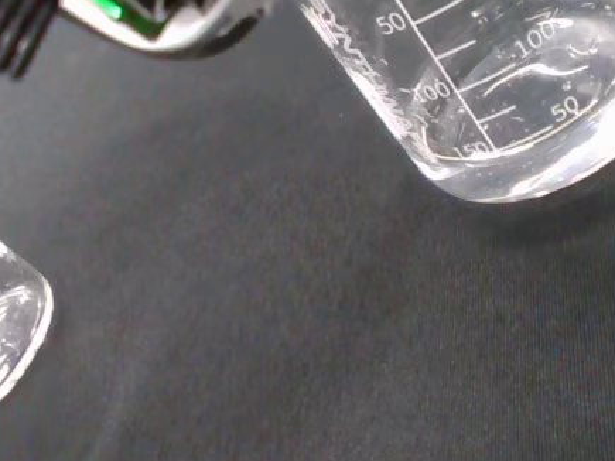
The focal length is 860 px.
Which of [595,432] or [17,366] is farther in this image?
[17,366]

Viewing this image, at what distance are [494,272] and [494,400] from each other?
1.22 inches

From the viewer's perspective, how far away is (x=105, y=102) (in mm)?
375

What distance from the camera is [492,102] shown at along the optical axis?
166 millimetres

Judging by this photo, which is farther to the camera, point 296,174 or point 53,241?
point 53,241

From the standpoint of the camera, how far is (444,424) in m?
0.16

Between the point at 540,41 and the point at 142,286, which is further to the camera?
the point at 142,286

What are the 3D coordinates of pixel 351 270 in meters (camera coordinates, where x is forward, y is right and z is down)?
(0.207, 0.011, 0.010)

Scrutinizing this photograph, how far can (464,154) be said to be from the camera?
179 mm

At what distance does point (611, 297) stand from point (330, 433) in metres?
0.06

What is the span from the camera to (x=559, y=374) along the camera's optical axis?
154mm

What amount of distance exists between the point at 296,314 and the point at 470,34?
0.272 feet

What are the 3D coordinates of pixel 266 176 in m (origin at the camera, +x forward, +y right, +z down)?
(0.258, -0.012, -0.016)

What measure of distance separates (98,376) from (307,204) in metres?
0.07

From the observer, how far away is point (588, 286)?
0.534 ft

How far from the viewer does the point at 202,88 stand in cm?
32.6

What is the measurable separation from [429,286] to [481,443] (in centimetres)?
4.3

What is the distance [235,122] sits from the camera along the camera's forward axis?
0.959ft

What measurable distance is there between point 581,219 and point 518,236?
0.54 inches

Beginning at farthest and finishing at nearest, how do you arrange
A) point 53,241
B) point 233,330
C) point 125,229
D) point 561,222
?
point 53,241 → point 125,229 → point 233,330 → point 561,222

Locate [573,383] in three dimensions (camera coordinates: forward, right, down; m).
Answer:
(0.151, 0.047, 0.027)

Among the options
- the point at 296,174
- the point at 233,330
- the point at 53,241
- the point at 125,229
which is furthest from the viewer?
the point at 53,241

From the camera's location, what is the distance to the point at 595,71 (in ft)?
0.54
